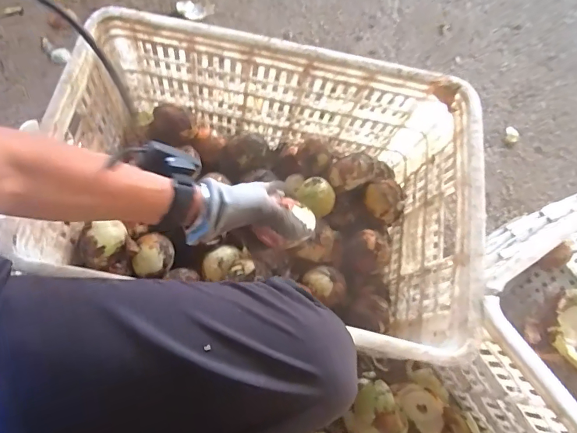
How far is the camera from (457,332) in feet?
1.598

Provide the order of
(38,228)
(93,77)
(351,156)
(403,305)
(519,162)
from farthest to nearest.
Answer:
(519,162), (351,156), (403,305), (93,77), (38,228)

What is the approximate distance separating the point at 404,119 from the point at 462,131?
0.293ft

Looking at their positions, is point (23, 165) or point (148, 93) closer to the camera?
point (23, 165)

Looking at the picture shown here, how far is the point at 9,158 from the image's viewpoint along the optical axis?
1.027 feet

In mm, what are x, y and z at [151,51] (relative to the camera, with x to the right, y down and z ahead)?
(-186, -224, 555)

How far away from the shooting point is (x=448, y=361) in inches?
17.90

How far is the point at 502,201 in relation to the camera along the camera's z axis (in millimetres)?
821

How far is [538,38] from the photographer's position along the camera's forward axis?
35.65 inches

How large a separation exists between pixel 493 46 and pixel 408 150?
1.221 feet

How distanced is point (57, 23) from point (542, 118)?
0.927m

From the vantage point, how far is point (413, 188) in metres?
0.671

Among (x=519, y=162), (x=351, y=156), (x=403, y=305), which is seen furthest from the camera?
(x=519, y=162)

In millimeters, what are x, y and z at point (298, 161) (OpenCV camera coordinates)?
(15, -98, 760)

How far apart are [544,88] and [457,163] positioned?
473 mm

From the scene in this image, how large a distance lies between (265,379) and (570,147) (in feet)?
2.598

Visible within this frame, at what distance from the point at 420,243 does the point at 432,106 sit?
0.182m

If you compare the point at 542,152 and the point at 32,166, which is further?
the point at 542,152

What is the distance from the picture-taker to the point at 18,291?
352mm

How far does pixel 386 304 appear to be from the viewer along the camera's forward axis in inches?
25.74

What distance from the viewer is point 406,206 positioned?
26.60 inches

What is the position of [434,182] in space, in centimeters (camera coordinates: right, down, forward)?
(19.5, -4.8, 60.8)

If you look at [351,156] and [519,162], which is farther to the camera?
[519,162]
